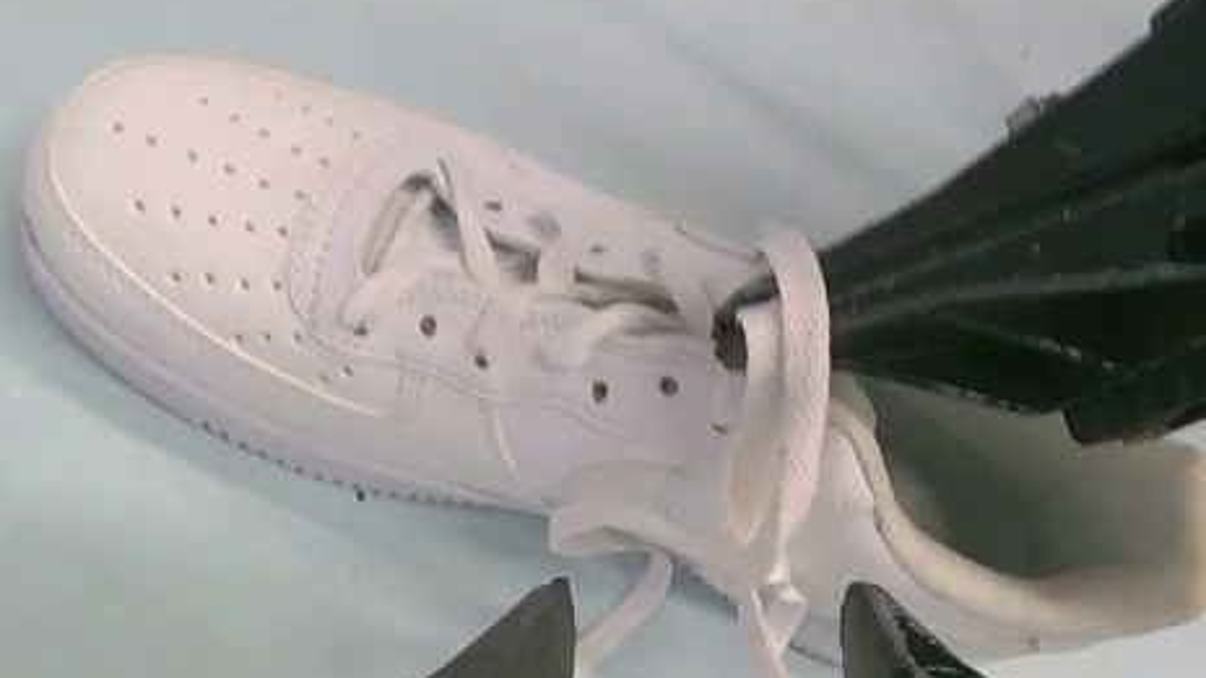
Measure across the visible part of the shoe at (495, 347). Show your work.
Real size ≈ 24.8 cm
Endpoints: (57, 109), (1051, 648)
Size in the image = √((1051 − 57)² + (648 − 109)²) = 1131 px
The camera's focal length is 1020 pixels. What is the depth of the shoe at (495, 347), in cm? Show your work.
Distance = focal length × real size / size in the image = 1020 × 24.8 / 1131 = 22.4 cm
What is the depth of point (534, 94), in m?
0.312
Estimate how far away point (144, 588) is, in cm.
24.4
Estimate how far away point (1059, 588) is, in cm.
23.6
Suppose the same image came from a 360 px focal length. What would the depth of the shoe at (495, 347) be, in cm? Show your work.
Distance = focal length × real size / size in the image = 360 × 24.8 / 1131 = 7.9 cm
